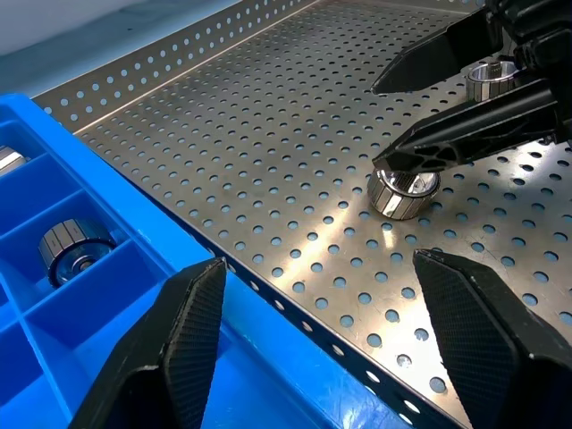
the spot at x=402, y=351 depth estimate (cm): 16.1
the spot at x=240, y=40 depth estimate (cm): 42.7
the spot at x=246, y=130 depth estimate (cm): 29.8
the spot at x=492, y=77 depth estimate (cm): 25.7
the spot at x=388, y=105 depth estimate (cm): 29.4
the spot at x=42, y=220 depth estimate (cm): 18.3
